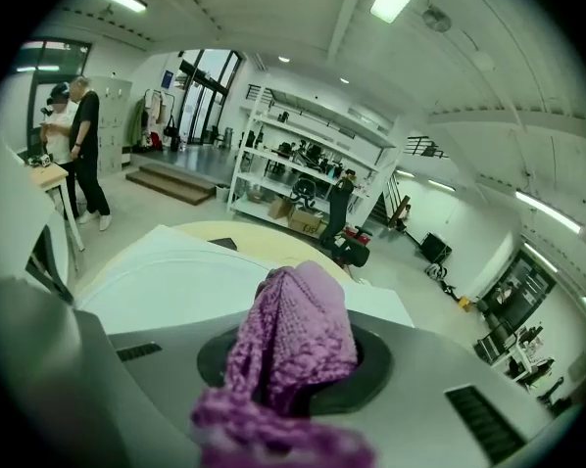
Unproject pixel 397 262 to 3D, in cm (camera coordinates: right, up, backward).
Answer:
(248.0, -69.8, -304.8)

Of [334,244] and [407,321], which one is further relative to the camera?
[334,244]

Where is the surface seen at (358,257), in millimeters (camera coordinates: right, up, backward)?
(698, -249, -1497)

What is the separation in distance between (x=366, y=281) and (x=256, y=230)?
206.2 centimetres

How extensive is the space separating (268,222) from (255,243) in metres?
1.66

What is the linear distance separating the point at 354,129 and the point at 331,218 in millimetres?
1514

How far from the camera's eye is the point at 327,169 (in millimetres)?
2335

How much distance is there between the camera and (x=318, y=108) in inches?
61.74

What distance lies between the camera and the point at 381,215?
5120 millimetres

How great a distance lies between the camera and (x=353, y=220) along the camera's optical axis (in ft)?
7.74

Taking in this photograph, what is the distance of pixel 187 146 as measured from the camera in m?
4.26

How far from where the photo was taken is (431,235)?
11.625 ft

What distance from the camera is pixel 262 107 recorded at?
238.57 inches

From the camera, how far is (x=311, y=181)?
2.14 m

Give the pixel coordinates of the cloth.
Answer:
(295, 333)

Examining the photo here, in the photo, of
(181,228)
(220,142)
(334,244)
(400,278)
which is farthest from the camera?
(220,142)

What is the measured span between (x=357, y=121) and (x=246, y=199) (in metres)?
2.01
